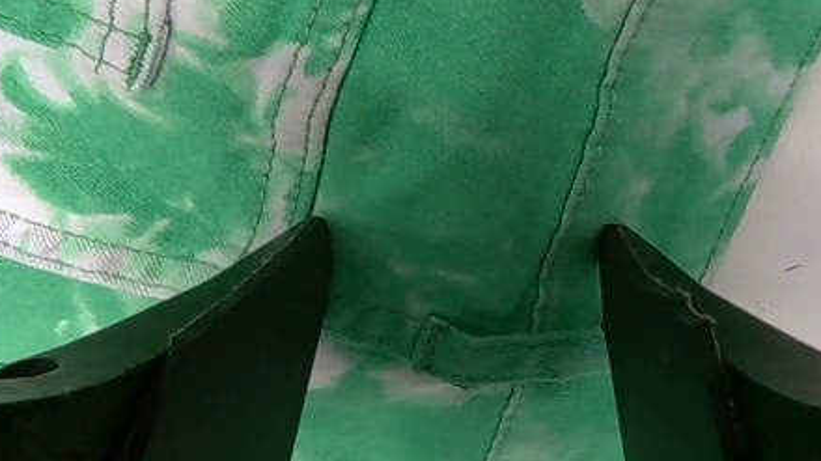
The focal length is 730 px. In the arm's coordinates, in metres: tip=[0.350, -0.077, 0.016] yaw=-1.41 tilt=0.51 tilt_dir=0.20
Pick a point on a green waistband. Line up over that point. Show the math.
Green waistband: pixel (495, 359)
Going straight down, the gripper lands at: (464, 241)
Error right in the image ≈ 0.007 m
Error up in the image ≈ -0.024 m
Image right, in the arm's axes = (cos(yaw), sin(yaw)) = (cos(-1.41), sin(-1.41)) = (0.160, -0.987)
Image up, in the arm's axes = (-sin(yaw), cos(yaw)) = (0.987, 0.160)
Move = error right × image right + error up × image up = 0.007 × (0.160, -0.987) + (-0.024) × (0.987, 0.160) = (-0.023, -0.011) m
Goal = tip + move = (0.350, -0.077) + (-0.023, -0.011) = (0.327, -0.088) m
Distance to move = √((-0.023)² + (-0.011)²) = 0.025 m
Lined up already (within 0.02 m)? 0.025 ≥ 0.02, so no
